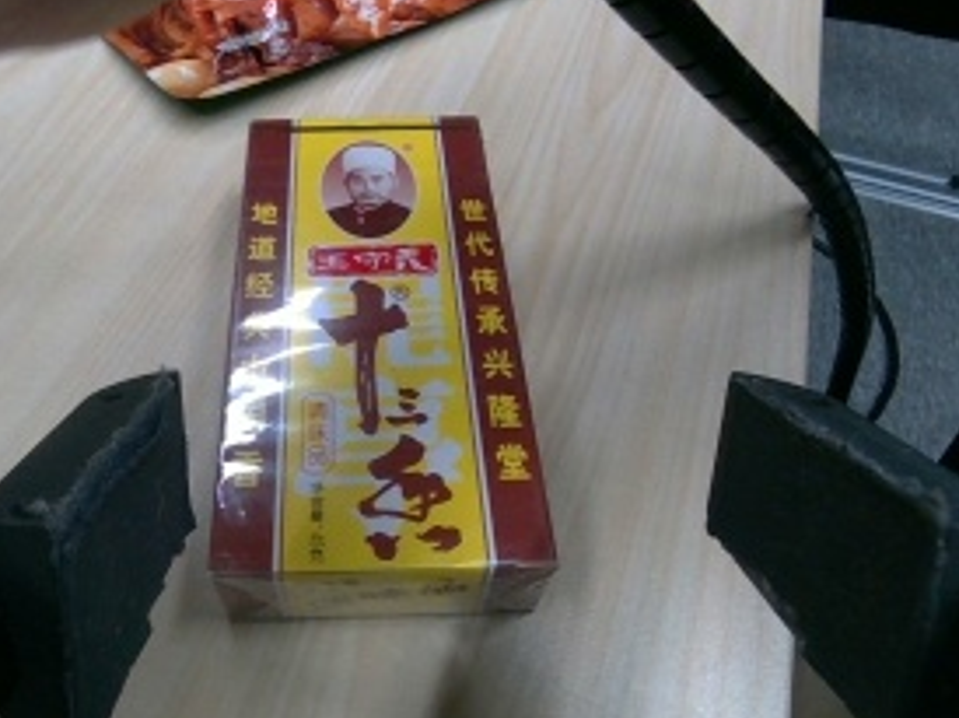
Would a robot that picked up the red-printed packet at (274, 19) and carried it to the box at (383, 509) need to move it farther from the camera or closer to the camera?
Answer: closer
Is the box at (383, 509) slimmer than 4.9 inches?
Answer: yes
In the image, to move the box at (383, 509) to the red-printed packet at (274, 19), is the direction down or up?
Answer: up
